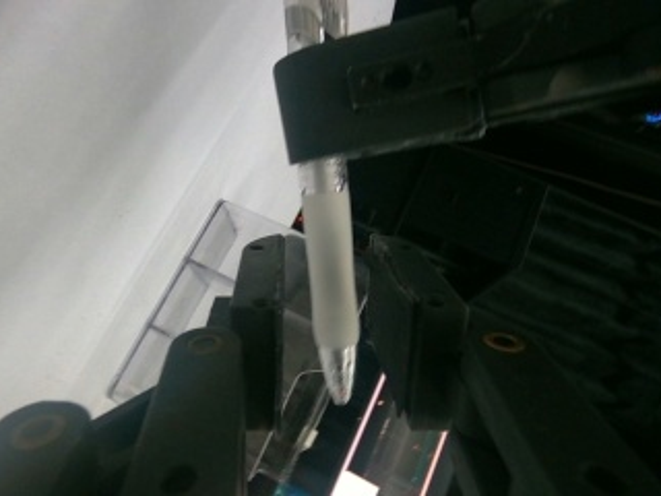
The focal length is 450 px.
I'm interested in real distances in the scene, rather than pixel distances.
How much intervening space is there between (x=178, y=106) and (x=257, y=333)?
5.43 inches

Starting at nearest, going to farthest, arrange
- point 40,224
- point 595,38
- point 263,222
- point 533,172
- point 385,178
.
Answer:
1. point 595,38
2. point 40,224
3. point 263,222
4. point 385,178
5. point 533,172

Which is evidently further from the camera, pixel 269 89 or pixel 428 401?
pixel 269 89

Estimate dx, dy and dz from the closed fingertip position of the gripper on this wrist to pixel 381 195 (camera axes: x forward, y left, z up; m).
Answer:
(1.717, -0.199, 0.217)

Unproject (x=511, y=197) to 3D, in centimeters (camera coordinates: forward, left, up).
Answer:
(211.5, -80.9, 22.9)

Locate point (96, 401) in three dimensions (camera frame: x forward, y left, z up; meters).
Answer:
(0.218, 0.120, -0.079)

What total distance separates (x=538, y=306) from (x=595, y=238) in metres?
0.563

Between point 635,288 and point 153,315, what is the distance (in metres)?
3.302

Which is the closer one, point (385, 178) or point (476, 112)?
point (476, 112)

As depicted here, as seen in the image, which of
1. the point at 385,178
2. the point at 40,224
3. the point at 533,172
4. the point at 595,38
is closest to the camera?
the point at 595,38

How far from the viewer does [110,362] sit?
0.706ft

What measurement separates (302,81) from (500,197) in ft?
7.114

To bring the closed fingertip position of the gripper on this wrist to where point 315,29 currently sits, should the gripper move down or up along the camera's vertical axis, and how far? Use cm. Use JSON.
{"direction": "up", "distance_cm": 4.8}

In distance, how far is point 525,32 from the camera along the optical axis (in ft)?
0.251

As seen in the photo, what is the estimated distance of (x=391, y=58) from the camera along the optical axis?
88 mm

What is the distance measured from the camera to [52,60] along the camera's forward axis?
4.44 inches

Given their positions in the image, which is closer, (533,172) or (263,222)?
(263,222)

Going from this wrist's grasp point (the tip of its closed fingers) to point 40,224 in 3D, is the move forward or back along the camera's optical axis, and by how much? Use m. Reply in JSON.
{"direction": "forward", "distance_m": 0.020}

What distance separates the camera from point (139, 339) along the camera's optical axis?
0.231 metres

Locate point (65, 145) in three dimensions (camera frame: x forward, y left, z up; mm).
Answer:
(129, 81, 31)

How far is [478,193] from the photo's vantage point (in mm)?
2105

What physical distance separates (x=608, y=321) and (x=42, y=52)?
3.302 metres

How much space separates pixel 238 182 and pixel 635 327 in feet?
10.642

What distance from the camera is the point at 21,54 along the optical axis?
0.104m

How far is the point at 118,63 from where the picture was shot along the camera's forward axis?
13.6 centimetres

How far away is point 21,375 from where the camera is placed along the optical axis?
154 millimetres

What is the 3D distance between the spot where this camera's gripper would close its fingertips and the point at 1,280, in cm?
9.9
